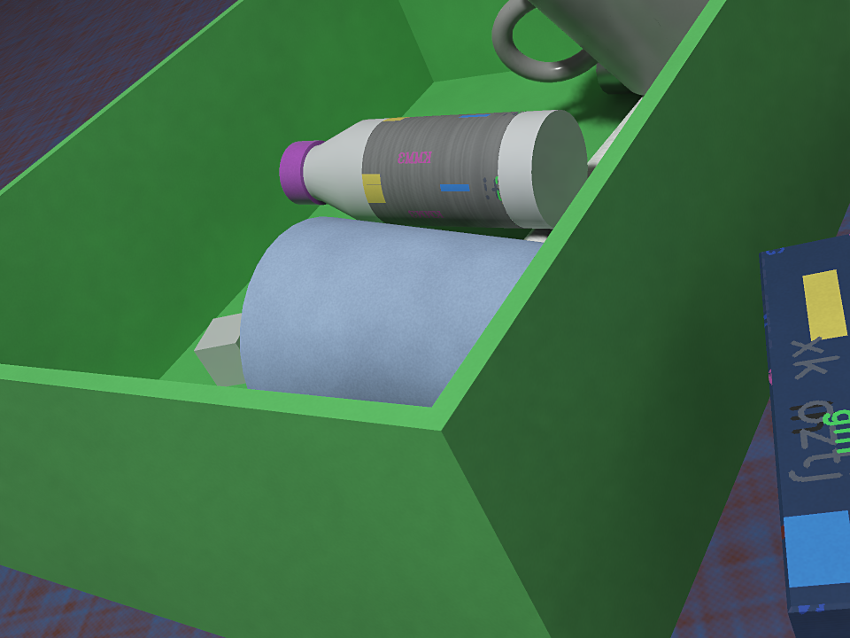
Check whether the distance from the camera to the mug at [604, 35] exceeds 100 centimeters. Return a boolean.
False
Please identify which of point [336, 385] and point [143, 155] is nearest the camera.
Of point [336, 385] and point [143, 155], the camera is closer to point [336, 385].
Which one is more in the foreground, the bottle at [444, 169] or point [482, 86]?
Of the bottle at [444, 169] and point [482, 86], nearest the camera position is the bottle at [444, 169].
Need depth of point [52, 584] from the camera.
The distance between the lens and point [52, 584] is 41.7 centimeters.
